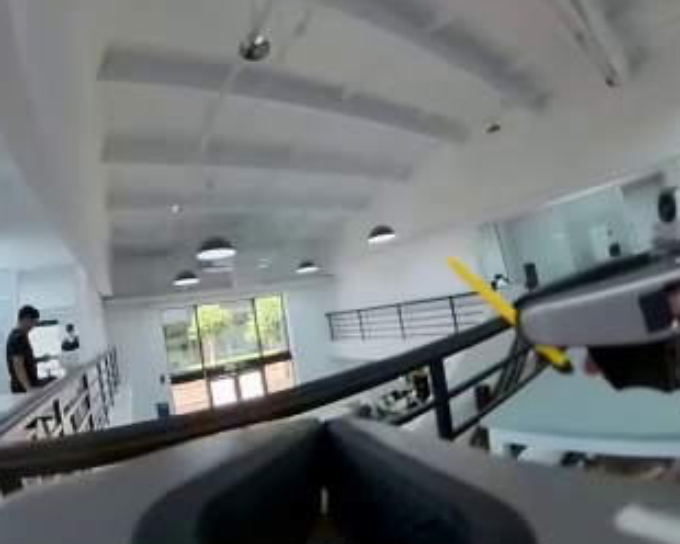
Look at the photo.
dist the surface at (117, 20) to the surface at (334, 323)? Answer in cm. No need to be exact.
Just about 620 centimeters.
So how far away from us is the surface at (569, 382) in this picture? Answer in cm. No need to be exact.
123 centimeters, roughly.
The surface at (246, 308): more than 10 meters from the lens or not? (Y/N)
N
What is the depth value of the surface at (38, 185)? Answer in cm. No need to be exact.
It's about 144 centimeters away.
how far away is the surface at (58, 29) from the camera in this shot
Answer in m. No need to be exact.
Maybe 1.00 meters.
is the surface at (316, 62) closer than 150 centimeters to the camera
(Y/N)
N
